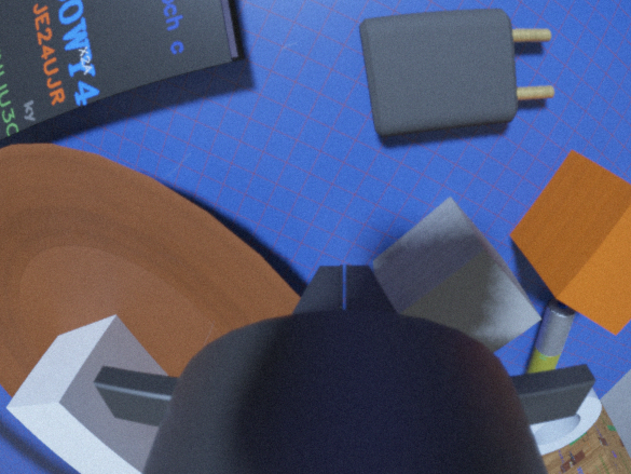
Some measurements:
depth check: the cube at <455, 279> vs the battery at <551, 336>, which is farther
The battery.
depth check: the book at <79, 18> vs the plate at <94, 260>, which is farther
The plate.
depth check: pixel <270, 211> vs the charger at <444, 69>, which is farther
Pixel <270, 211>.
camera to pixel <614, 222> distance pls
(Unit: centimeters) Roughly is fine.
9 cm.
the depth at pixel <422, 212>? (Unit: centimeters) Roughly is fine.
13 cm.
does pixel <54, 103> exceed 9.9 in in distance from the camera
No.
